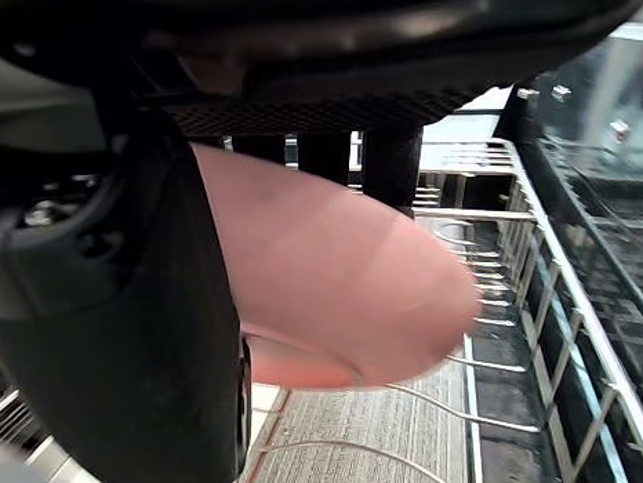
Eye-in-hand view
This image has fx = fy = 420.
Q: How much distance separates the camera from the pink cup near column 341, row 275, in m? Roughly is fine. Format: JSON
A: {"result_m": 0.10}
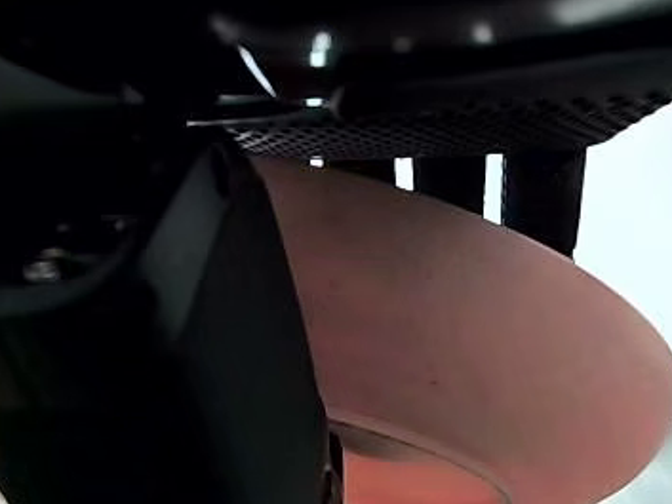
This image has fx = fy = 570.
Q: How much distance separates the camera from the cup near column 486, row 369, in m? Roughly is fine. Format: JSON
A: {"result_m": 0.09}
